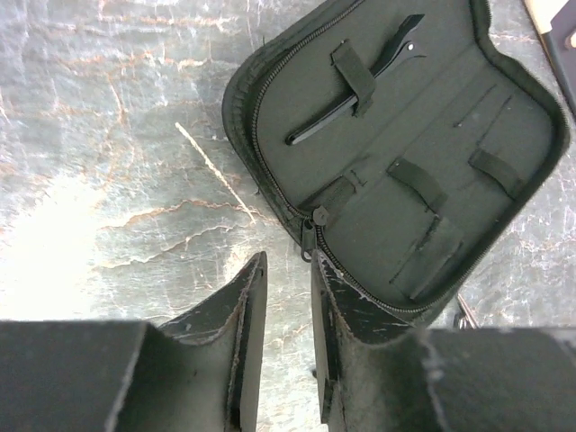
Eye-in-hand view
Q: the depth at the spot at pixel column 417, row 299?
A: 22.4cm.
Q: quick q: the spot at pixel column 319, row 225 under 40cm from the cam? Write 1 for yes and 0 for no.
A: 1
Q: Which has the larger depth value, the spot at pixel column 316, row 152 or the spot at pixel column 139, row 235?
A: The spot at pixel column 316, row 152.
